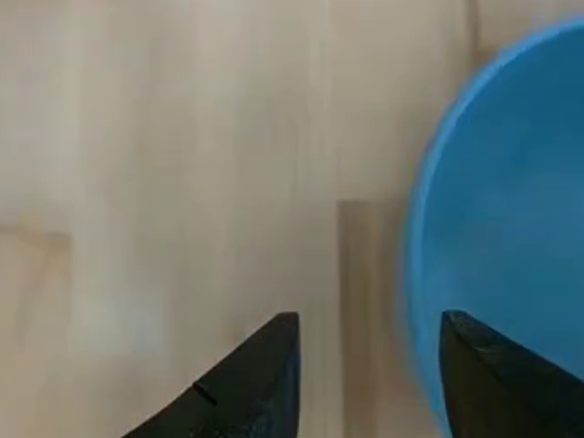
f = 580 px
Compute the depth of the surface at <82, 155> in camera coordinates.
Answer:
approximately 20 centimetres
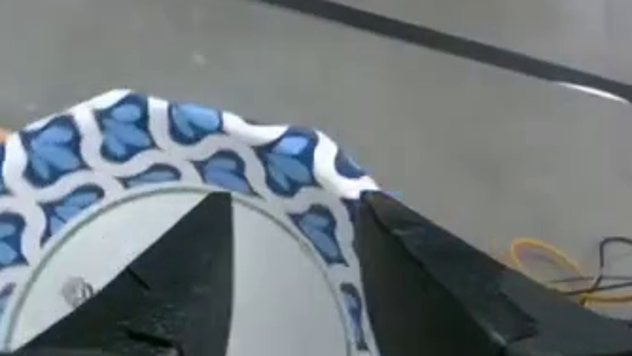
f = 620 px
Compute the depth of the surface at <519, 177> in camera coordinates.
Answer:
approximately 161 centimetres
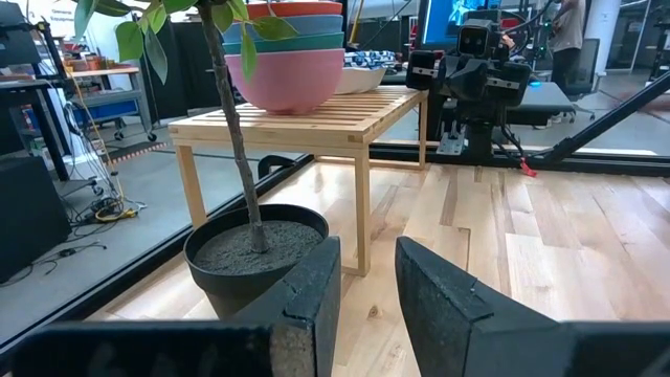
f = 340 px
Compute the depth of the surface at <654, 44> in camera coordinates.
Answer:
approximately 419 centimetres
